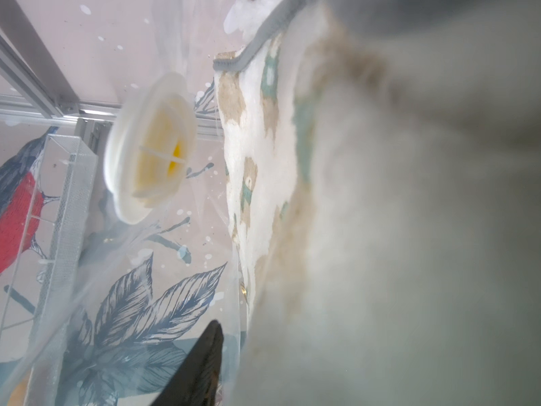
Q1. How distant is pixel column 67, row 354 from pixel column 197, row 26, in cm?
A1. 60.3 cm

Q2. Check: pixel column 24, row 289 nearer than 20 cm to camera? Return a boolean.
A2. False

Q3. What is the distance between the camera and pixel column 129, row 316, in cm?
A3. 46.7 cm

